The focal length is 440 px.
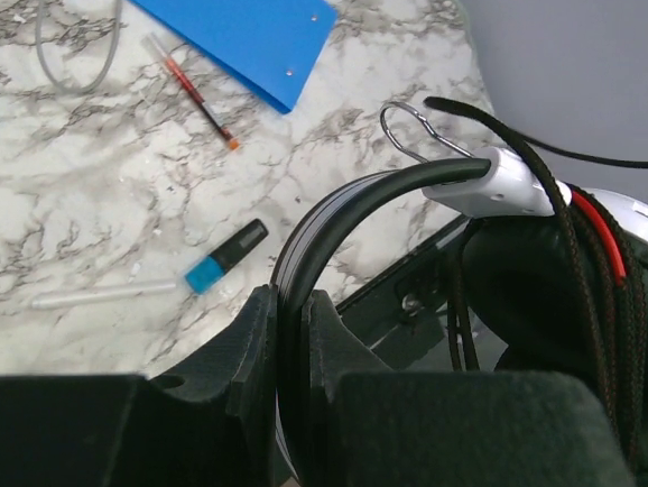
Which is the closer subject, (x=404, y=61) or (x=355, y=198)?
(x=355, y=198)

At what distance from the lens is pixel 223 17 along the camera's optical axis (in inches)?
19.09

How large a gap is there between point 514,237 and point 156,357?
14.51 inches

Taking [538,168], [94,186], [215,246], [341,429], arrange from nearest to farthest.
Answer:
[341,429] → [538,168] → [94,186] → [215,246]

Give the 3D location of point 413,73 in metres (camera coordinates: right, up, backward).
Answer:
(0.136, 0.260, -0.672)

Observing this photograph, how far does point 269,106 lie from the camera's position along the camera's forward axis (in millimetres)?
523

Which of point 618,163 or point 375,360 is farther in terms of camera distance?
point 618,163

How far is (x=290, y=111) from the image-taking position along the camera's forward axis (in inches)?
21.25

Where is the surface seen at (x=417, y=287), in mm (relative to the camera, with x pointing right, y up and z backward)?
(132, -62, -624)

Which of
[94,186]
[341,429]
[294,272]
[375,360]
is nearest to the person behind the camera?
[341,429]

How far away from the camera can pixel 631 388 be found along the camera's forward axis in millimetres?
147

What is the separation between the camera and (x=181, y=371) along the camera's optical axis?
7.7 centimetres

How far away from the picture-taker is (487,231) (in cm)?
18.4

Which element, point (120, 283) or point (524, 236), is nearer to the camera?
point (524, 236)

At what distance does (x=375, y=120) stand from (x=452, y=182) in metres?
0.49

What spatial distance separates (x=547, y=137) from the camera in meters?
0.77

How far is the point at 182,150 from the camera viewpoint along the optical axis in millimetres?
458

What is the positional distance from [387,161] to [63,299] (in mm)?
437

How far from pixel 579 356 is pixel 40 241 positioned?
40.9 cm

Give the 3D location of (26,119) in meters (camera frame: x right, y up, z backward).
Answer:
(-0.264, 0.110, -0.379)

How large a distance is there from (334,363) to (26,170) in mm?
405

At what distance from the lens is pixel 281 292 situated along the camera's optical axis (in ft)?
0.43

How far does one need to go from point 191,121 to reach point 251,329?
16.31 inches
